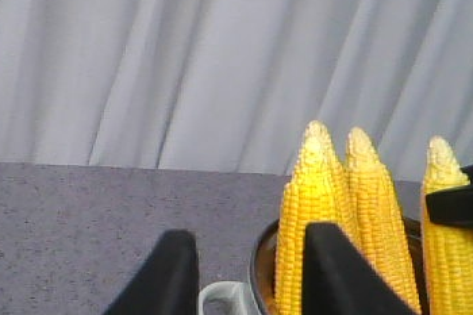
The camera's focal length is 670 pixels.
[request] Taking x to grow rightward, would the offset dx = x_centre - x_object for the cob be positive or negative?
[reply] Negative
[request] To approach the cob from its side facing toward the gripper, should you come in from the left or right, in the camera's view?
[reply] Left
